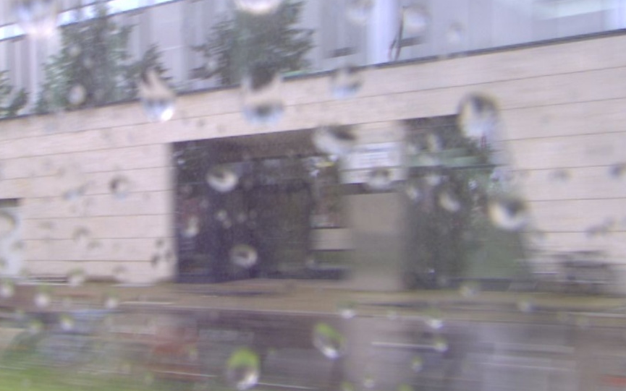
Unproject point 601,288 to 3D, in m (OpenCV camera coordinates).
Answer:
(5.45, 1.76, 14.73)

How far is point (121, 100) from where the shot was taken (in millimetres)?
20346

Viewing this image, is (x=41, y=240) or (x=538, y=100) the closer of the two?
(x=538, y=100)

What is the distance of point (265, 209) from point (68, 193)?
19.1 ft

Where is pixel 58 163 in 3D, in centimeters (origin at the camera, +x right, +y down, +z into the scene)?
(-747, -95, 2019)

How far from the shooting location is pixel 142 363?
539 cm

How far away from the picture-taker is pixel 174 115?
18.6 m

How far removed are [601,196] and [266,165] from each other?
888 centimetres

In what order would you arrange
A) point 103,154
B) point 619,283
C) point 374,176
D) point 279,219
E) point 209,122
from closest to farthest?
point 619,283
point 374,176
point 209,122
point 103,154
point 279,219

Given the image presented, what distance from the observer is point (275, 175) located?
857 inches

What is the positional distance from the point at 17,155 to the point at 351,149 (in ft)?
36.0

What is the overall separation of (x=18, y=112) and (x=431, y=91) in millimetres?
13271

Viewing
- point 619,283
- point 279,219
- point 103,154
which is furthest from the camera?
point 279,219

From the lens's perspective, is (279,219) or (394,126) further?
(279,219)

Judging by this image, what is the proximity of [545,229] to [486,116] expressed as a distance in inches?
100

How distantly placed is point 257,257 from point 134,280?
3.60 m

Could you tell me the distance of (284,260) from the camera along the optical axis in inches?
881

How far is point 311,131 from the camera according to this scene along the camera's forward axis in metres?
17.2

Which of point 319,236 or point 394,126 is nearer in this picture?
point 394,126

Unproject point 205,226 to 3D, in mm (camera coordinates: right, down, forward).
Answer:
(-3386, 925, 22148)

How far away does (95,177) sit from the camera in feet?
64.6

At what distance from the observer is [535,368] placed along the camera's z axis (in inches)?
175

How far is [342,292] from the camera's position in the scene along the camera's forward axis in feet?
54.0
